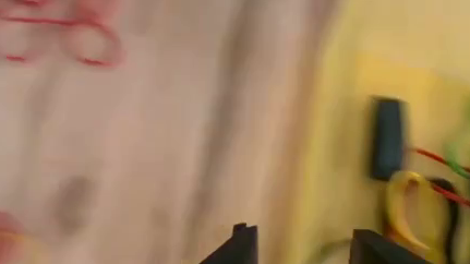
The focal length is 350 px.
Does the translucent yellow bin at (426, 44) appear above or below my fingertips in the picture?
Above
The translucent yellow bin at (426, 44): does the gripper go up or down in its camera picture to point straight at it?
up
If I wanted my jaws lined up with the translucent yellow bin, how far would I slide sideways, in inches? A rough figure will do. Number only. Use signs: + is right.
3
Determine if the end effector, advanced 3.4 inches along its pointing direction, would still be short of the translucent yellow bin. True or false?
True
